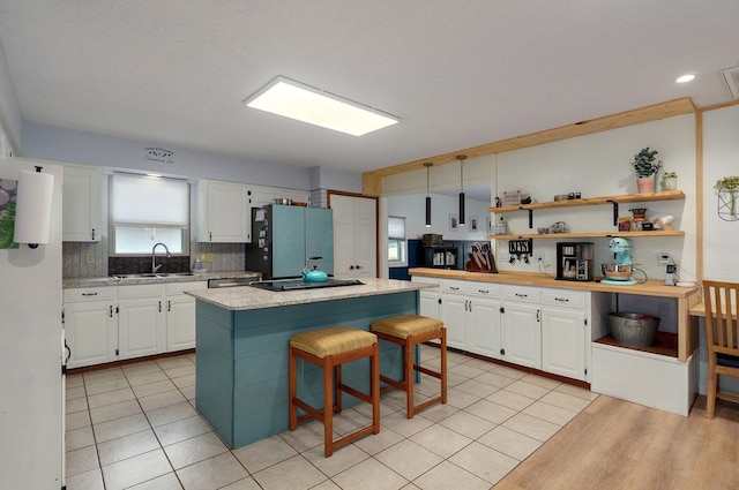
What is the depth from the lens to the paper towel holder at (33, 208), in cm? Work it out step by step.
Edge pixels: (36, 167), (30, 247)
True size across the line of sight ≈ 32.2 cm
Size in pixels = √((36 - 30)² + (247 - 167)²) = 80 px
Focal length ≈ 380 px
Depth = focal length × true size / size in pixels = 380 × 32.2 / 80 = 153.0 cm
